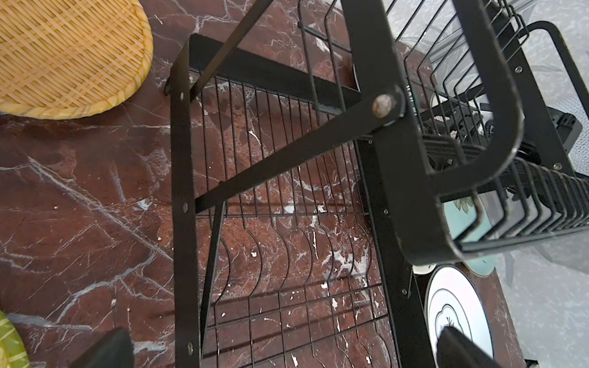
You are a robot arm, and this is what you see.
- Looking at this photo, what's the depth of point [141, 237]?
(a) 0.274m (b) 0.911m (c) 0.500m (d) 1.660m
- a
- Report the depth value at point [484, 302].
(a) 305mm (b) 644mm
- b
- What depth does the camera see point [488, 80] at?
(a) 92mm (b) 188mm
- a
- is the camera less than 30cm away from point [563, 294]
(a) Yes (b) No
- b
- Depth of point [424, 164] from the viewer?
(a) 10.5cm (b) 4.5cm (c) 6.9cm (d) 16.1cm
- a
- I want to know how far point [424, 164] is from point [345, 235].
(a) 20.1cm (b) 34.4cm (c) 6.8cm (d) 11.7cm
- b
